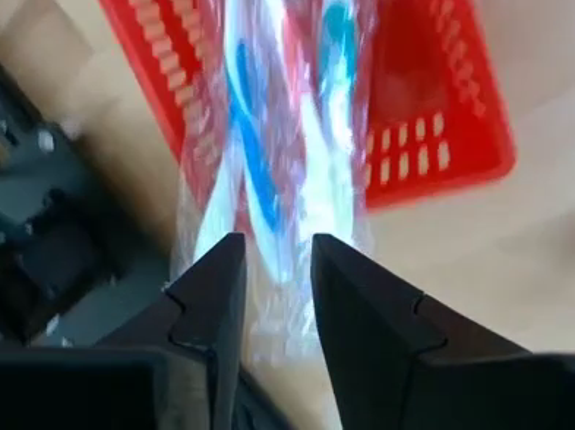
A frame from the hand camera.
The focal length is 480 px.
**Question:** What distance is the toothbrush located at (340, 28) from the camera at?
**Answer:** 15.8 cm

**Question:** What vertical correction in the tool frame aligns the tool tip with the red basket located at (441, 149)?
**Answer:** up 0.6 cm

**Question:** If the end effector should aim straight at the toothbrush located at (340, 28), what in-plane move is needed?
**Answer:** right 2.6 cm, up 4.6 cm

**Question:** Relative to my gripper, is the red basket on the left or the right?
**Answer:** right

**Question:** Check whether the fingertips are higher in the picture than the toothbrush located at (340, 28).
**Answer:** no

